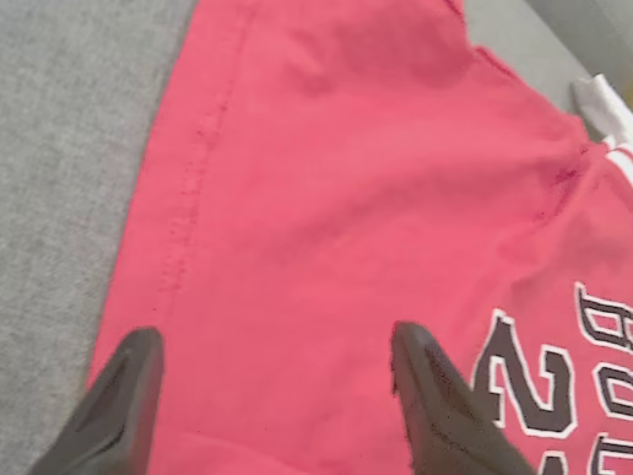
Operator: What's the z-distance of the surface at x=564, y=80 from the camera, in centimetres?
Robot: Close to 36.4 cm.
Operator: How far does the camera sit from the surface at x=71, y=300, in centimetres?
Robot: Maybe 13.1 cm.
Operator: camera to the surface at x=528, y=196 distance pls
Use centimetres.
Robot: About 25.6 cm from the camera.
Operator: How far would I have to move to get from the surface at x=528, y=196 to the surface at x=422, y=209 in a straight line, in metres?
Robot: Just about 0.064 m.
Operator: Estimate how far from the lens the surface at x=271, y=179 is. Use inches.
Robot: Close to 6.9 in.
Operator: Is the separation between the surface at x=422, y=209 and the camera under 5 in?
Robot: No
